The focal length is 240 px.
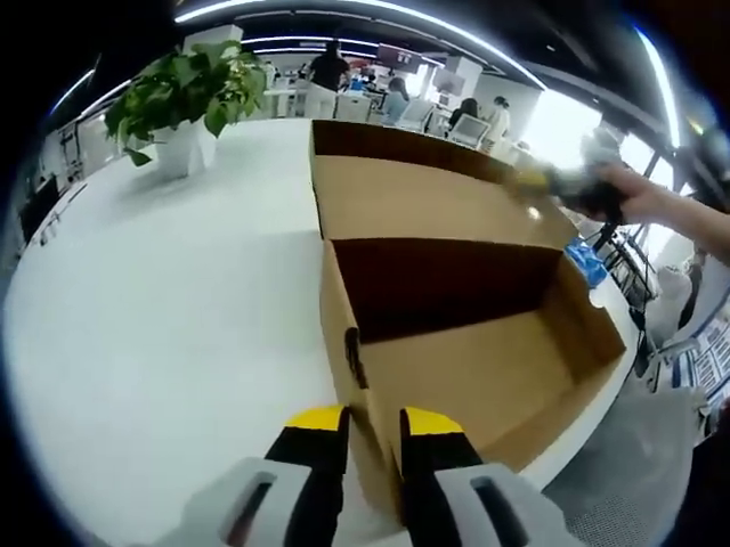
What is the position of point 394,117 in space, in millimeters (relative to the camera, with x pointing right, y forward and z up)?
(196, 2020, 1883)

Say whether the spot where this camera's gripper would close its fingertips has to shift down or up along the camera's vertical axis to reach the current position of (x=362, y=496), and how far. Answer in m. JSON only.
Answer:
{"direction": "down", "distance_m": 0.086}

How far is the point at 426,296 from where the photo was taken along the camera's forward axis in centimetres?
19.9

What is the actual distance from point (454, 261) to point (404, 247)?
0.156 ft

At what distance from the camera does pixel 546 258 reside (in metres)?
0.208

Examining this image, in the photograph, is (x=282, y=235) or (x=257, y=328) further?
(x=282, y=235)

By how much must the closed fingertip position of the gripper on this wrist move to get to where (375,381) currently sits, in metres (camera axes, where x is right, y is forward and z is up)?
(0.003, 0.046, -0.012)

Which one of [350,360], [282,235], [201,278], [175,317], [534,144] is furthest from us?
[534,144]

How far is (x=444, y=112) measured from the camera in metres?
2.513

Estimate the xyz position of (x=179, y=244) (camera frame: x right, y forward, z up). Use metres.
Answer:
(-0.246, 0.223, 0.065)

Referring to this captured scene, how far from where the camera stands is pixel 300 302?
21.4cm

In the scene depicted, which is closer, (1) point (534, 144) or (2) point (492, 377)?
(2) point (492, 377)

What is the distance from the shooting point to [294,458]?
0.208 feet

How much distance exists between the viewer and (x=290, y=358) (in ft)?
0.586

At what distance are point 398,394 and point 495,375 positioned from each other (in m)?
0.096

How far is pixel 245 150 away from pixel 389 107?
2.341 metres

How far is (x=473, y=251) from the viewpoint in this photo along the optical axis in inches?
6.80

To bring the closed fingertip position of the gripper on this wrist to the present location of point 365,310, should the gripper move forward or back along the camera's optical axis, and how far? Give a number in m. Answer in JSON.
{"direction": "forward", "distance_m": 0.065}

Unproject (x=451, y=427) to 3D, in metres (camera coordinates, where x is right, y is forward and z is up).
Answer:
(0.031, 0.085, -0.054)

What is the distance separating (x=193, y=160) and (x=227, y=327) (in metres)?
0.402

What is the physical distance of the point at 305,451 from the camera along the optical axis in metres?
0.068

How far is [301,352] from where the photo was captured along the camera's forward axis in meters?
0.184

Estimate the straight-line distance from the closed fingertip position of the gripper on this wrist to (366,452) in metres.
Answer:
0.036

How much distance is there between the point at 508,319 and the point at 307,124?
0.846 m

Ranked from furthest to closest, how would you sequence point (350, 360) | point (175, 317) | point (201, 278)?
point (201, 278) > point (175, 317) > point (350, 360)

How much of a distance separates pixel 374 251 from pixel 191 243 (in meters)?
0.243

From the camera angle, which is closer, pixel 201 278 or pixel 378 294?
pixel 378 294
